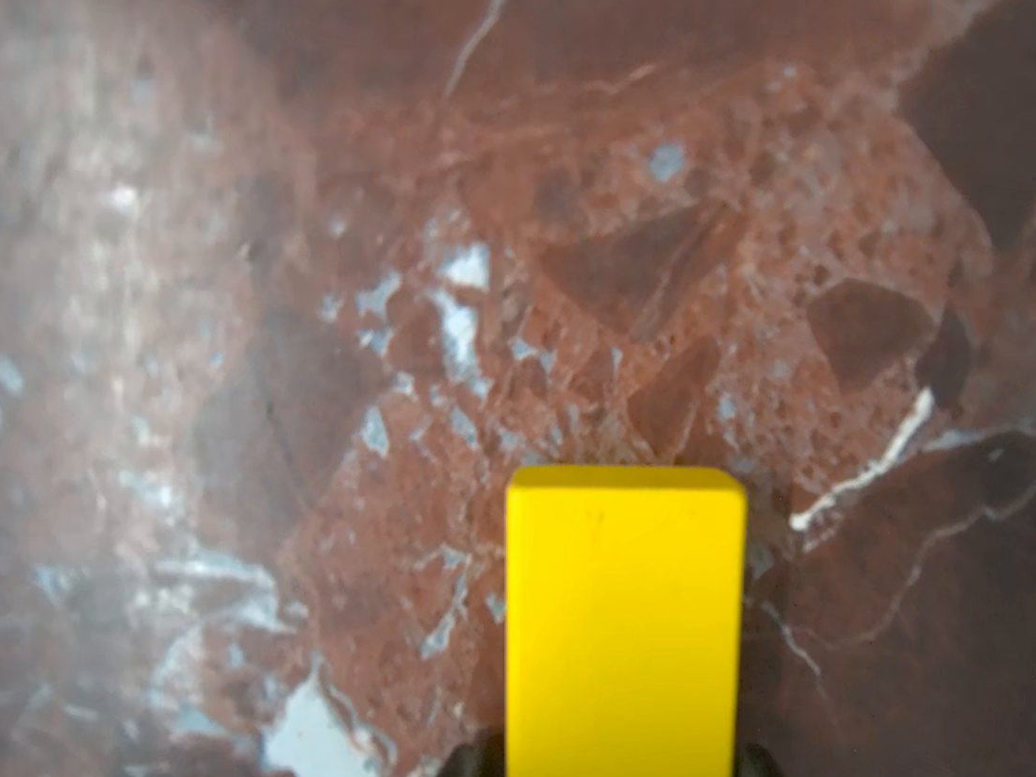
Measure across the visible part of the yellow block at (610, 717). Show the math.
Actual size ~ 2.9 cm
Endpoints: (506, 717), (733, 719)
Apparent size = sqrt((733 - 506)**2 + (719 - 717)**2) = 227 px
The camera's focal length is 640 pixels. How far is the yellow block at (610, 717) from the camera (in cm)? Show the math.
Distance from the camera = focal length * actual size / apparent size = 640 * 2.9 / 227 = 8.2 cm
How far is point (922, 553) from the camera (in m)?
0.097
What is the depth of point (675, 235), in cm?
8.9
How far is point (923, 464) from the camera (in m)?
0.095
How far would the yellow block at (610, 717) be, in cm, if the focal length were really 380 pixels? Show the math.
Distance from the camera = focal length * actual size / apparent size = 380 * 2.9 / 227 = 4.9 cm
